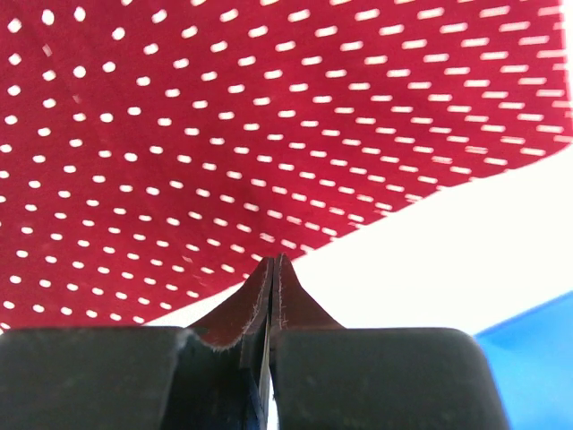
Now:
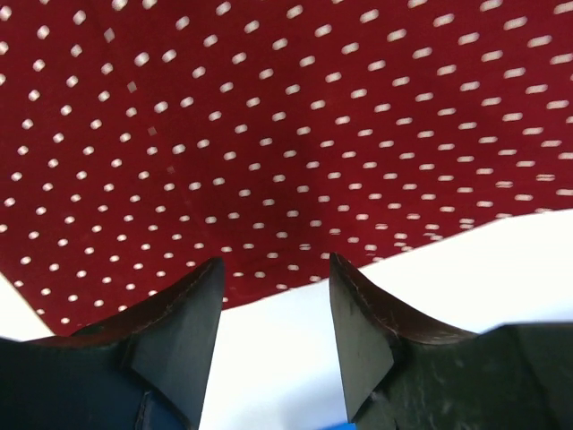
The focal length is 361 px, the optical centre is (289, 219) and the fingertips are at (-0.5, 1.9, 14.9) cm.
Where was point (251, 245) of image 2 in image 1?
[215, 241]
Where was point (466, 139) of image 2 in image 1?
[402, 121]
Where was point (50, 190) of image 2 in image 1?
[4, 202]
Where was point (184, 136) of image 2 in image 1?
[137, 143]
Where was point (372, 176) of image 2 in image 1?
[321, 163]
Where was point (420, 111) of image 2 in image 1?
[358, 99]
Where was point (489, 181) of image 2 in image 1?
[428, 158]
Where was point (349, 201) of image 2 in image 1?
[303, 189]
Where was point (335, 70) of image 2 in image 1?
[274, 67]
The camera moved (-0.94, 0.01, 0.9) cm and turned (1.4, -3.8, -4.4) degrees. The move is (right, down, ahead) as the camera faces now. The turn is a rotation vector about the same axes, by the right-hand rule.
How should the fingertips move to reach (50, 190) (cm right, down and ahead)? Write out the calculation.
Same point in image 1: (4, 202)
Lens distortion: small
Corrected for the turn = (4, 202) rotated by (-1.4, 3.8, 4.4) degrees = (43, 192)
Shift in x = 43 − 50 = -7 px, too small to triangulate
Depth ≈ 15.6 cm
Right of the camera ≈ -10.5 cm
Down from the camera ≈ -1.3 cm
From the fingertips = (right, down, depth) − fingertips = (-10.5, -1.3, 15.6) − (-0.5, 1.9, 14.9) = (-10.0, -3.2, 0.7) cm
Is that point where the fingertips would close? no
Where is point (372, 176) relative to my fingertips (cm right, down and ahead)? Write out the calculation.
Same point in image 1: (321, 163)
Lens distortion: small
Corrected for the turn = (321, 163) rotated by (-1.4, 3.8, 4.4) degrees = (349, 175)
Shift in x = 349 − 372 = -23 px
Pixels from centre = 349 − 289 = 60 px
Depth = (focal length × move right − pixels from centre × move ahead) / shift = (361 × (-0.94) − 60 × 0.9) / (-23) = (-339.34 − 54) / (-23) = -393.34 / (-23) = 17.1 cm
Right of the camera = (x − centre x) × depth / focal length = (372 − 289) × 17.1 / 361 = 3.9 cm
Down from the camera = (y − centre y) × depth / focal length = (176 − 219) × 17.1 / 361 = -2.0 cm
From the fingertips = (right, down, depth) − fingertips = (3.9, -2.0, 17.1) − (-0.5, 1.9, 14.9) = (4.4, -3.9, 2.2) cm
Is that point where the fingertips would close? no
